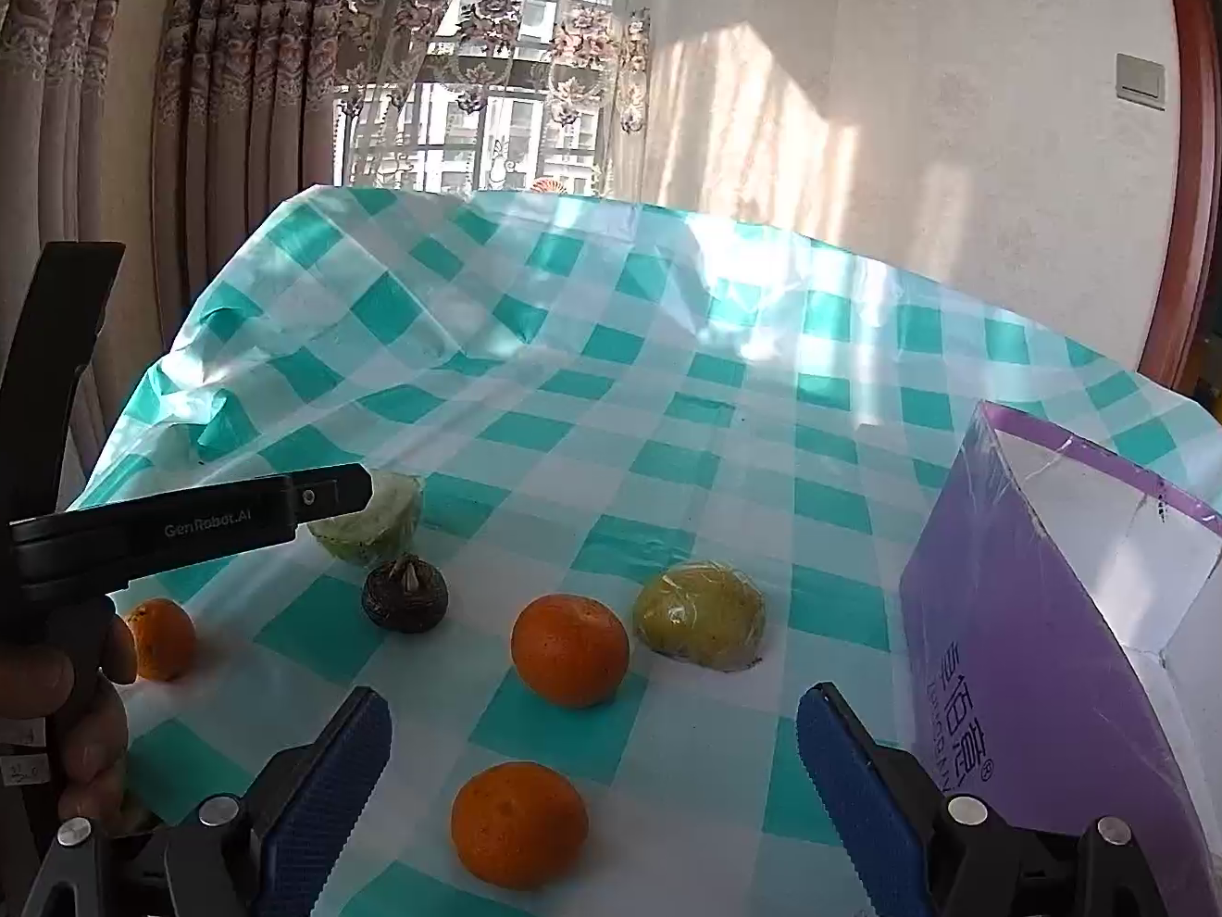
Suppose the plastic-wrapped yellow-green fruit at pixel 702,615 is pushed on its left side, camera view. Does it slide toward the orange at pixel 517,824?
No.
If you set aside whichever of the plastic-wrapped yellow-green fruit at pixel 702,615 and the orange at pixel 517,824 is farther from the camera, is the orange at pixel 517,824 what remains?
Yes.
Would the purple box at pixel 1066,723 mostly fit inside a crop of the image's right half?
Yes.
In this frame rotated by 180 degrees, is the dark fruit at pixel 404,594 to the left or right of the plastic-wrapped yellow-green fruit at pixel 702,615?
Right.
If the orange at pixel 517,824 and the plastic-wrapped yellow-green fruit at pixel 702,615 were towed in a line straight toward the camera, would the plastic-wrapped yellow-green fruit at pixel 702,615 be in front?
No.
